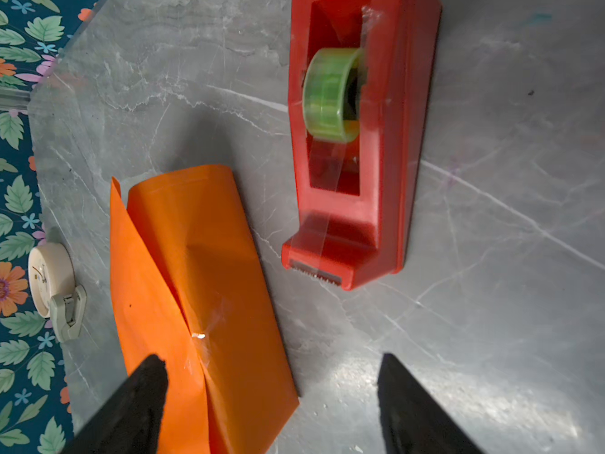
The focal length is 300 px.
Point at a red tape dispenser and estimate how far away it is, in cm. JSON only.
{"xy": [366, 5], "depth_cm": 13.4}
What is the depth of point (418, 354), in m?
0.20
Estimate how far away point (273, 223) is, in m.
0.26
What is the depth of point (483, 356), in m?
0.17
